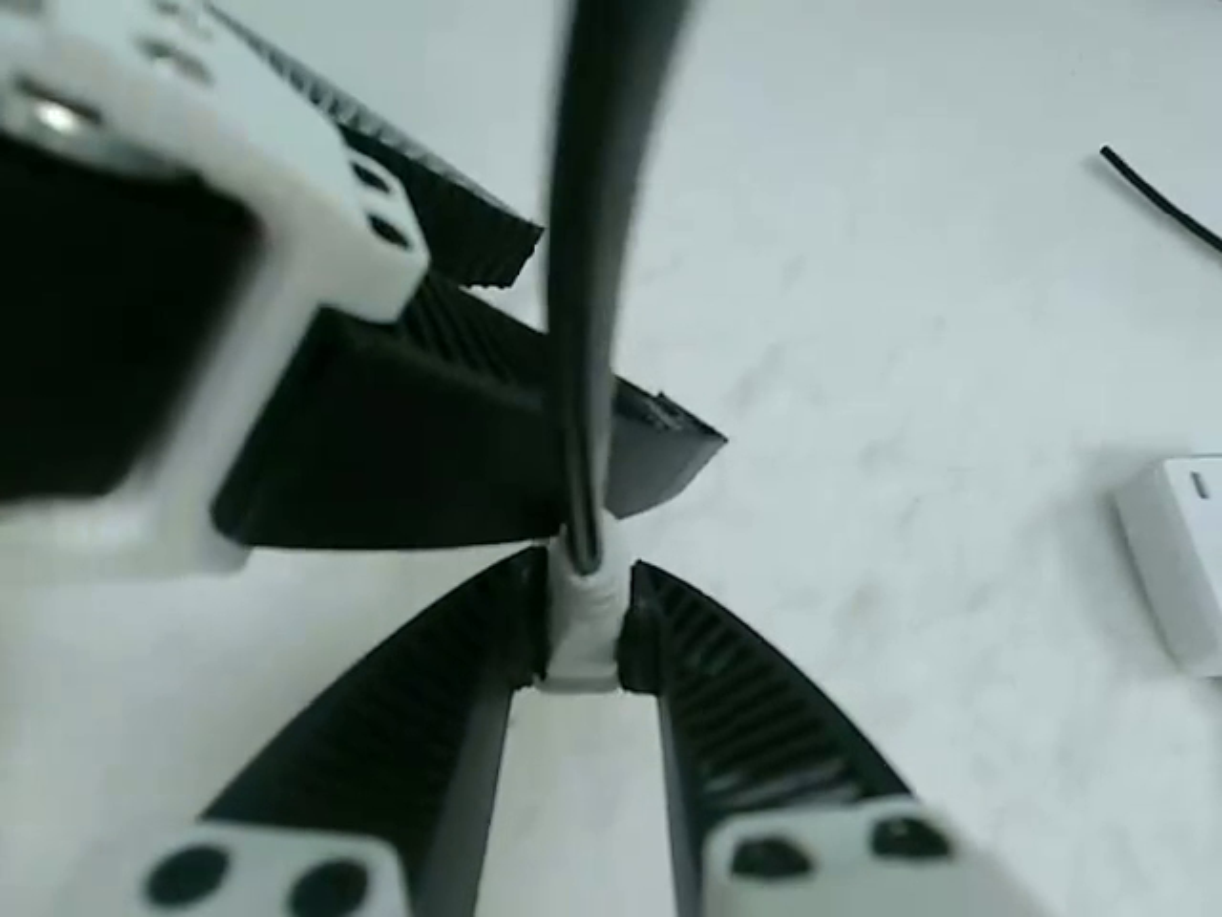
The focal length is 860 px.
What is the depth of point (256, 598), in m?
0.22
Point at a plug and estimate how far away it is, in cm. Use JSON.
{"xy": [583, 621], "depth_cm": 12.3}
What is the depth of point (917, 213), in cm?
28.4
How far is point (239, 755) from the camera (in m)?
0.20
